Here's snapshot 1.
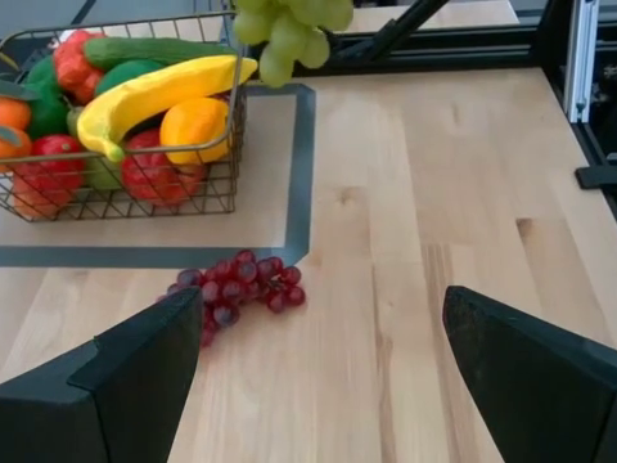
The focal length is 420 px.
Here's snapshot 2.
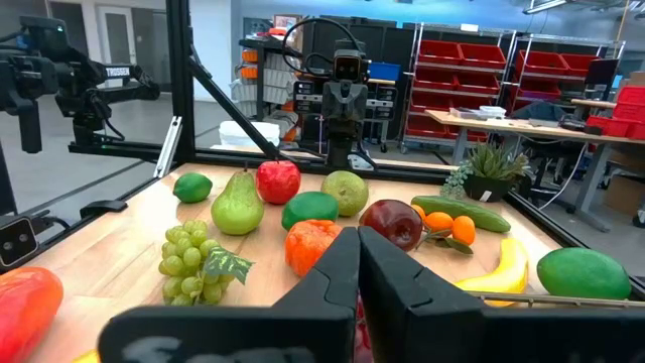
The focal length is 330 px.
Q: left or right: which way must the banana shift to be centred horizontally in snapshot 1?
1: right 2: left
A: 1: right
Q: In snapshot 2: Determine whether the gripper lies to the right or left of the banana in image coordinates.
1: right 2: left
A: 2: left
